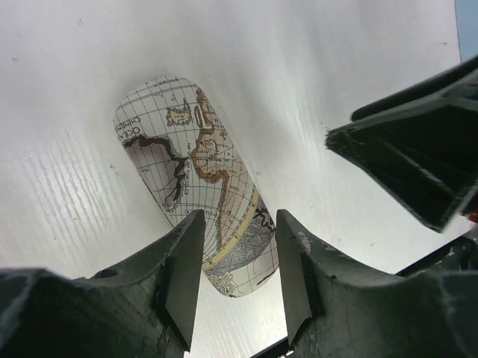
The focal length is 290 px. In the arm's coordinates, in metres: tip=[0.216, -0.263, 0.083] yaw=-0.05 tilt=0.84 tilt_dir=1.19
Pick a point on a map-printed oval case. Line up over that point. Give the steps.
Map-printed oval case: pixel (172, 133)
Where the gripper would land: (220, 204)
Gap right in the image ~ -0.028 m
Gap up in the image ~ 0.044 m
Image right, in the arm's axes = (cos(yaw), sin(yaw)) = (cos(-0.05), sin(-0.05)) = (0.999, -0.050)
Image up, in the arm's axes = (-sin(yaw), cos(yaw)) = (0.050, 0.999)
Move = gap right * image right + gap up * image up = -0.028 * (0.999, -0.050) + 0.044 * (0.050, 0.999) = (-0.026, 0.045) m
New position = tip + move = (0.216, -0.263) + (-0.026, 0.045) = (0.190, -0.218) m
Length of the move = sqrt((-0.026)**2 + 0.045**2) = 0.052 m
Lined up before the move (within 0.02 m)? 0.052 >= 0.02, so no
